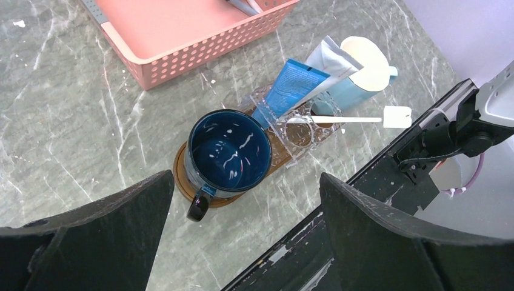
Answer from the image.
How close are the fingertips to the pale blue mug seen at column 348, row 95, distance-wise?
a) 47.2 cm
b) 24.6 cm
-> b
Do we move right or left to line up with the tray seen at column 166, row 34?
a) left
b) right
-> a
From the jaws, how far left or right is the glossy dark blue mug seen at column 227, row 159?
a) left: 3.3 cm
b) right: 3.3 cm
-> a
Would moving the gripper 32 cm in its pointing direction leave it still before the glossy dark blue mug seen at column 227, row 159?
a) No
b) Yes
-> a
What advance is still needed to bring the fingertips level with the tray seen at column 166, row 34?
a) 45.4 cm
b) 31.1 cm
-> b
